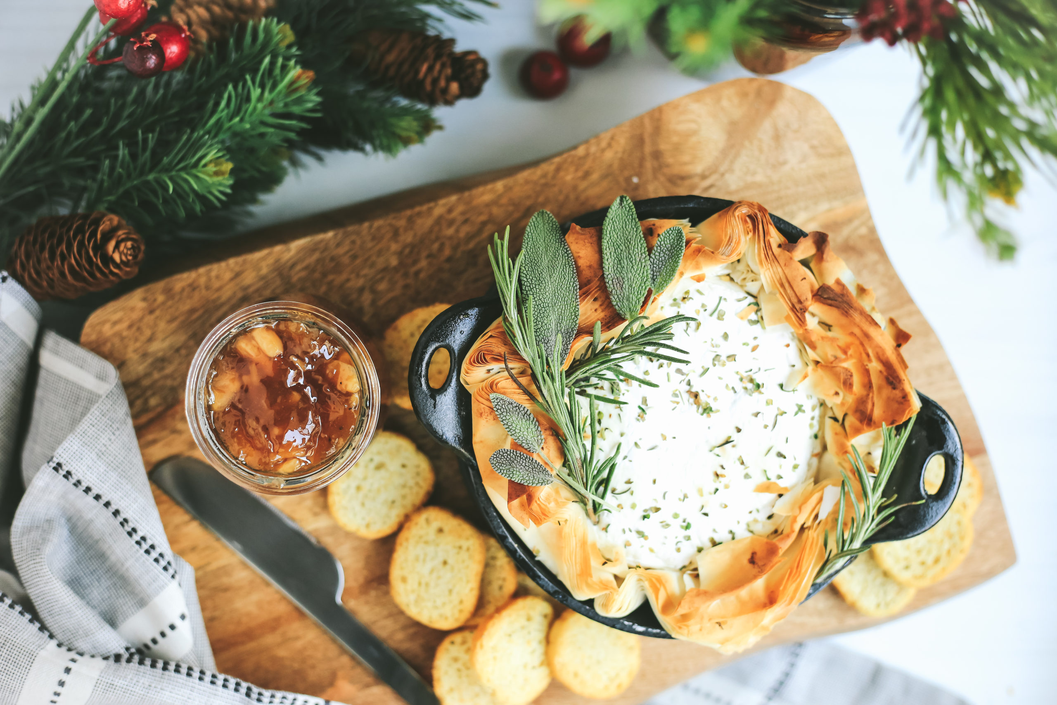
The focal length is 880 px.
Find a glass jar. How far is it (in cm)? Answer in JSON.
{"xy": [309, 471], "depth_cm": 34.5}
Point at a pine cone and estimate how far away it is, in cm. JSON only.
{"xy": [75, 255], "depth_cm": 32.9}
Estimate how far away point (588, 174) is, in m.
0.40
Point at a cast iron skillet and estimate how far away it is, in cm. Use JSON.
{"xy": [459, 424], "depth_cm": 34.0}
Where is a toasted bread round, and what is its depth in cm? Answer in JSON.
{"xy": [437, 569], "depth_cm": 38.7}
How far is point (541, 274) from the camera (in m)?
0.31
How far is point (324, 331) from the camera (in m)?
0.35
